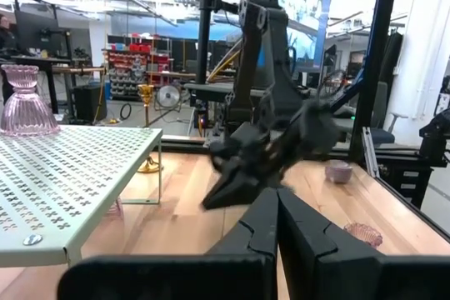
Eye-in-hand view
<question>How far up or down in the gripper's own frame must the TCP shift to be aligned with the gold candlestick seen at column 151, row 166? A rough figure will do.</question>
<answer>13 cm down</answer>
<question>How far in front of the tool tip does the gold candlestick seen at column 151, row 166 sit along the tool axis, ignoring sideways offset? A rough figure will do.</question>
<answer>around 35 cm</answer>
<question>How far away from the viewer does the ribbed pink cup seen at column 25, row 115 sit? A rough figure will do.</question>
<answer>around 31 cm</answer>
